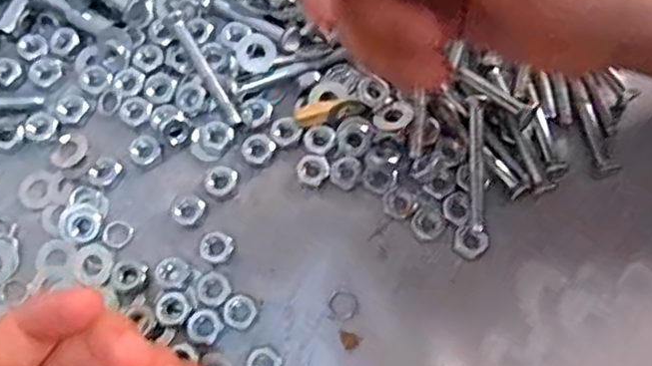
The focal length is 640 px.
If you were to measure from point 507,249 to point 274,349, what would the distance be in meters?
0.100

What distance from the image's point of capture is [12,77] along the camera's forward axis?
0.287m

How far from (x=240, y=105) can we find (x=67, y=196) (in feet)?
0.260

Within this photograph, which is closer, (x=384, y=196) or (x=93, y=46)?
(x=384, y=196)

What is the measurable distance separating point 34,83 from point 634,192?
26.0 cm

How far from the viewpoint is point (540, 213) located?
0.257 m

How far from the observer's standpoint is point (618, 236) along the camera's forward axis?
0.255 m

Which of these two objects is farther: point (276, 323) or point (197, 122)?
point (197, 122)

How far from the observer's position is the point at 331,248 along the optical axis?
0.255m

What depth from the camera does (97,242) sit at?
0.259 m

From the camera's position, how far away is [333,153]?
0.267m

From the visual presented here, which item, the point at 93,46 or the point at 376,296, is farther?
the point at 93,46

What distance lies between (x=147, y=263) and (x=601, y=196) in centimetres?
18.6

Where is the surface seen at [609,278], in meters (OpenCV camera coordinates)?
(0.114, 0.038, 0.250)

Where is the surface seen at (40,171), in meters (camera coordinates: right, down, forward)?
(-0.118, -0.005, 0.273)

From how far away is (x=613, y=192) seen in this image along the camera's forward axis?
0.261 metres

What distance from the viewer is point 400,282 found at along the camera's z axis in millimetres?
250

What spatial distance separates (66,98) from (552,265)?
21.4cm

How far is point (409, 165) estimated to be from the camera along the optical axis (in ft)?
0.859

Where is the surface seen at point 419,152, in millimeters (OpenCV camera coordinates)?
(39, -12, 262)

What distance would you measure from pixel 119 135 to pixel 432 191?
0.135 meters
